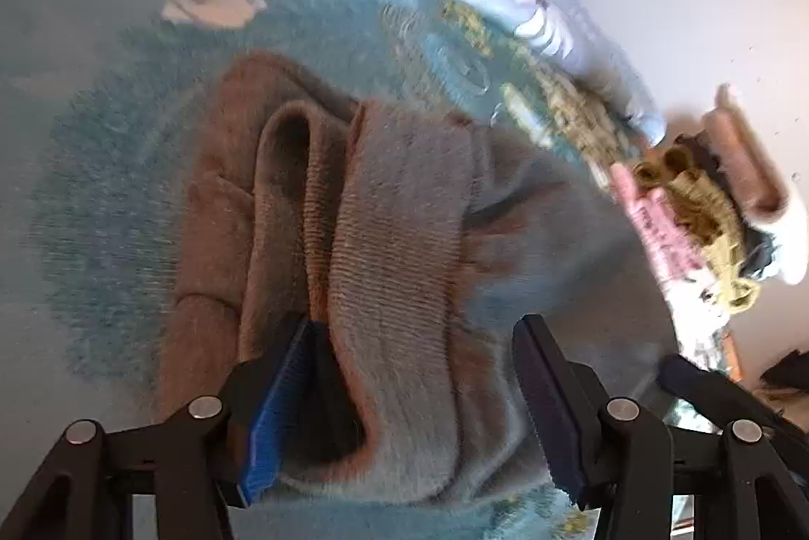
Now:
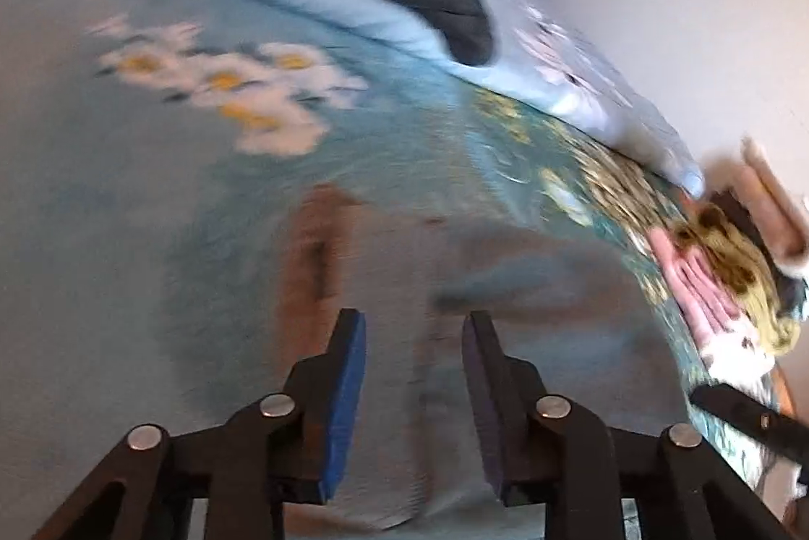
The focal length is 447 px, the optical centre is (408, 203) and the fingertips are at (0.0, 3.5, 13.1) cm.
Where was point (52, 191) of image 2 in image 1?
out of view
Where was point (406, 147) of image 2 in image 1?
[355, 35]
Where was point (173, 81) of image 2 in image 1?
out of view
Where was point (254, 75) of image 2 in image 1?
out of view
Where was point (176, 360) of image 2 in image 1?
[46, 253]
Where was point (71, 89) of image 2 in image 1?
out of view
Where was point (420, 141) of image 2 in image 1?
[372, 32]
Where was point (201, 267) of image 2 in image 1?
[93, 141]
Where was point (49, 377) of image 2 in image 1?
out of view
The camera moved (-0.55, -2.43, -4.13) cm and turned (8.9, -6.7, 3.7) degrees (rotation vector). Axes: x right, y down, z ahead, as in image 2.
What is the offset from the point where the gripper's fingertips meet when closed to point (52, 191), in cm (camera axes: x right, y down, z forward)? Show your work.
Match in image 1: out of view, so can't triangulate
Depth by eye ≈ 16.5 cm
Right of the camera ≈ -17.3 cm
Down from the camera ≈ -0.6 cm
Offset = (right, down, depth) − fingertips = (-17.3, -0.6, 16.5) − (0.0, 3.5, 13.1) = (-17.3, -4.1, 3.4) cm
Would the fingertips close on that exact spot? no
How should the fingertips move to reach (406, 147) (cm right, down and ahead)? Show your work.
Match in image 1: (355, 35)
Lens distortion: too large to triangulate
Depth by eye ≈ 36.2 cm
Right of the camera = (x − centre x) × depth / focal length = (406 − 408) × 36.2 / 447 = -0.2 cm
Down from the camera = (y − centre y) × depth / focal length = (147 − 203) × 36.2 / 447 = -4.5 cm
Offset = (right, down, depth) − fingertips = (-0.2, -4.5, 36.2) − (0.0, 3.5, 13.1) = (-0.2, -8.0, 23.1) cm
Would the fingertips close on that exact spot? no
